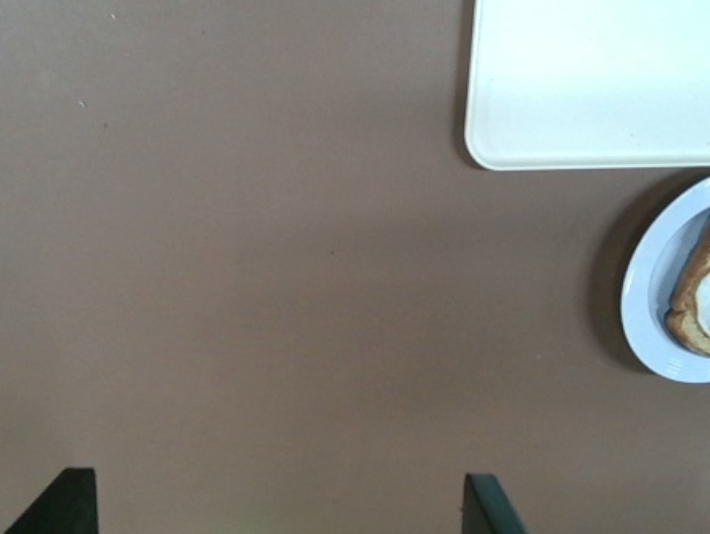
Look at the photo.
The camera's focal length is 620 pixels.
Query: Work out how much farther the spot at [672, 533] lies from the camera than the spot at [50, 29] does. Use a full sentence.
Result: Taking the spot at [50, 29] as the reference, the spot at [672, 533] is farther away by 301 millimeters.
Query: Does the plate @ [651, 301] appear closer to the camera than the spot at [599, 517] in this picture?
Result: Yes
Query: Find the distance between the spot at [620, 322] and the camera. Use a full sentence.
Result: The estimated depth of the spot at [620, 322] from the camera is 637 millimeters.
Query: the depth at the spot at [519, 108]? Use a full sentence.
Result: The distance from the camera to the spot at [519, 108] is 539 millimeters.
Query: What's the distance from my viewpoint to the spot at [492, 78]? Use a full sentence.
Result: As far as I can tell, the spot at [492, 78] is 525 millimeters from the camera.
